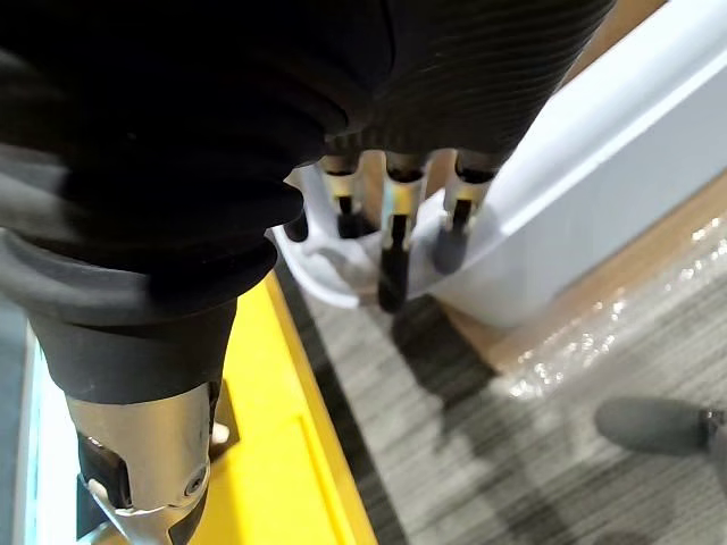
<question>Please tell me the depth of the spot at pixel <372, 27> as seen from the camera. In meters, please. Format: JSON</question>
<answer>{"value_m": 0.061}</answer>
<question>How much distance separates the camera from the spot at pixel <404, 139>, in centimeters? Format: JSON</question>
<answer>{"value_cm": 8.9}</answer>
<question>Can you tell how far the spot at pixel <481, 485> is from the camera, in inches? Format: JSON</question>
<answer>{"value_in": 19.9}</answer>
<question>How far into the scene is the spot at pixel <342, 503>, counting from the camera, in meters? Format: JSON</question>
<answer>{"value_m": 0.404}</answer>
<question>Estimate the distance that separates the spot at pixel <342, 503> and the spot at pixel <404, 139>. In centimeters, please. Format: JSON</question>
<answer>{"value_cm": 43.2}</answer>
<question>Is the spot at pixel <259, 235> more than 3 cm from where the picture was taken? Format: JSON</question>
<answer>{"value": true}</answer>
